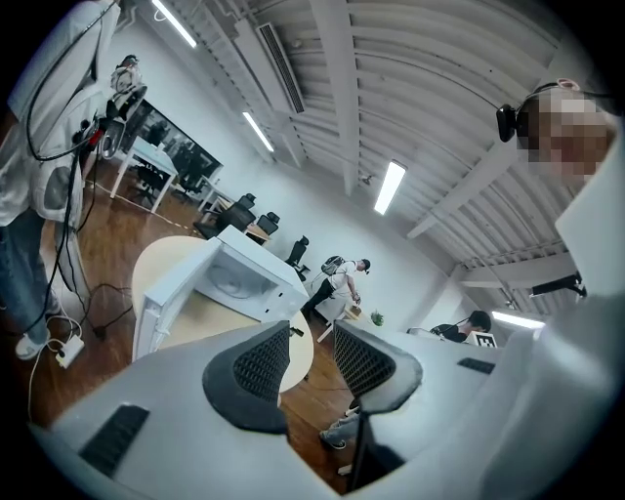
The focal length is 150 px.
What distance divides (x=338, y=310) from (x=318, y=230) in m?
1.85

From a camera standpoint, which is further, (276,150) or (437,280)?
(276,150)

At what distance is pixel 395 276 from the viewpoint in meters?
2.88

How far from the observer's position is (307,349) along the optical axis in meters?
0.71

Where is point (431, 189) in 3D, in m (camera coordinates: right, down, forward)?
(1.800, -0.901, 1.795)

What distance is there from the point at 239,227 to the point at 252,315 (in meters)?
1.74

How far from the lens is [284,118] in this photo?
2.43m

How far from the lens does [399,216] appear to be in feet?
9.89

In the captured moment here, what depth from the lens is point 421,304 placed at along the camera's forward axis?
104.72 inches

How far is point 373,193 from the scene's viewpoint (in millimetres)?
3111

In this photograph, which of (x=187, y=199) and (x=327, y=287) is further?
(x=187, y=199)

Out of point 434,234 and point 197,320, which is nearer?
point 197,320

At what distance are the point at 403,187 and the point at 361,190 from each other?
1.21 m

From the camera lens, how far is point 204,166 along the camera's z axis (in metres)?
3.10

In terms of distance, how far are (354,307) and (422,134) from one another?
8.775 ft

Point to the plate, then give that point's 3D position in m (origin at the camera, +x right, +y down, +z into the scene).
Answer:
[230, 285], at (-0.399, 0.179, 0.660)

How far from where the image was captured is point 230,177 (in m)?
4.00

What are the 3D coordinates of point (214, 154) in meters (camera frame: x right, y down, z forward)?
(-2.584, -2.498, 3.079)
